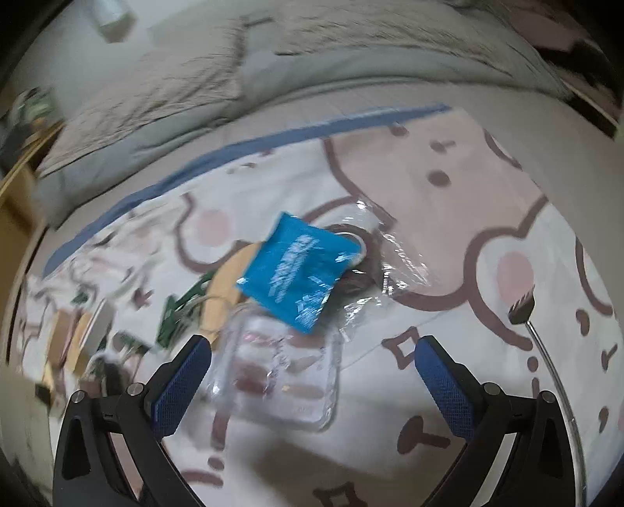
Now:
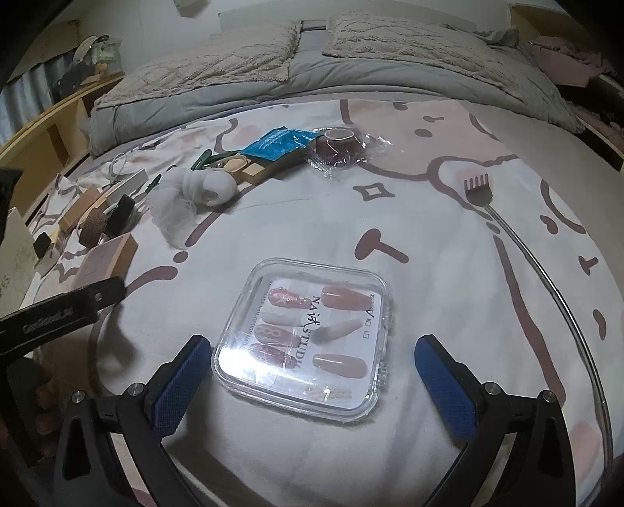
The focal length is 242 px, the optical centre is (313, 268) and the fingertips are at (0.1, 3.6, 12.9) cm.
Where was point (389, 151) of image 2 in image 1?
[408, 239]
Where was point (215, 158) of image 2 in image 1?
[186, 299]
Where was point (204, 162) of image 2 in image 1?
[174, 313]
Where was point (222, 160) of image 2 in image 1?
[196, 298]
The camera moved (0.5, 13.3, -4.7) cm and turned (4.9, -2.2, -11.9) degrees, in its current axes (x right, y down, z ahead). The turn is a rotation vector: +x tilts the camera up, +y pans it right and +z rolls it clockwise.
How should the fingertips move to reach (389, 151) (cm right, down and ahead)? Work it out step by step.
Match in image 1: (408, 239)
Lens distortion: too large to triangulate
Depth by eye: about 22.0 cm
Right of the camera: about 7.8 cm
Down from the camera: about -12.1 cm
Offset = (right, down, depth) - fingertips = (7.8, -12.1, 22.0) - (0.1, 3.6, 12.9) = (7.7, -15.7, 9.1) cm
If I closed now, would that point be between the fingertips? no
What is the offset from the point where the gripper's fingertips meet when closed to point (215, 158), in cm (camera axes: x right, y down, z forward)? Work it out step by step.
Match in image 1: (186, 299)
Lens distortion: too large to triangulate
Depth by eye: about 21.9 cm
Right of the camera: about -10.3 cm
Down from the camera: about -11.6 cm
Offset = (right, down, depth) - fingertips = (-10.3, -11.6, 21.9) - (0.1, 3.6, 12.9) = (-10.4, -15.2, 9.0) cm
If I closed now, would that point be between the fingertips? no
